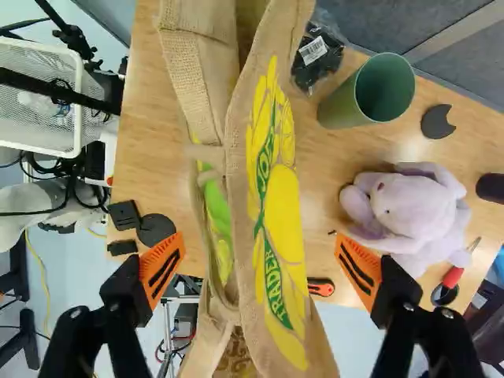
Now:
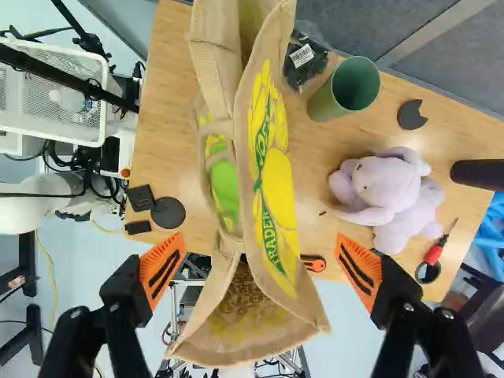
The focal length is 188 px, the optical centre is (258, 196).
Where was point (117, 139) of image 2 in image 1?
[103, 144]
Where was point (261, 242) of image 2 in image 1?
[262, 295]
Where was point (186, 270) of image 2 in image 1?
[181, 284]
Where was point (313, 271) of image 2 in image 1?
[319, 295]
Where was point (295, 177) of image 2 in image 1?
[302, 192]
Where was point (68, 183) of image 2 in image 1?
[48, 194]
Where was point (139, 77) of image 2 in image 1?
[125, 75]
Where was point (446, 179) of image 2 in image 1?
[472, 195]
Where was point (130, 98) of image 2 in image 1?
[115, 98]
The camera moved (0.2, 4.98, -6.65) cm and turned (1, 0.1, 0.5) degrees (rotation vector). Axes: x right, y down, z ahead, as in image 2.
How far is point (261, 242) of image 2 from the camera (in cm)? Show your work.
Match in image 1: (262, 295)
Lens distortion: small
Corrected for the turn = (262, 295) rotated by (-1, -0.1, -0.5) degrees = (263, 299)
Shift in y = 299 - 242 = 57 px
Pixels from centre = 299 - 196 = 103 px
Depth = (focal length * move down - pixels from centre * move ahead) / shift = (188 * 4.98 - 103 * (-6.65)) / 57 = (936.24 - (-684.95)) / 57 = 1621.19 / 57 = 28.4 cm
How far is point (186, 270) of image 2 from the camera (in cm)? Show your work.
Match in image 1: (181, 284)
Lens distortion: small
Corrected for the turn = (181, 284) rotated by (-1, -0.1, -0.5) degrees = (181, 289)
Shift in y = 289 - 270 = 19 px
Pixels from centre = 289 - 196 = 93 px
Depth = (focal length * move down - pixels from centre * move ahead) / shift = (188 * 4.98 - 93 * (-6.65)) / 19 = (936.24 - (-618.45)) / 19 = 1554.69 / 19 = 81.8 cm
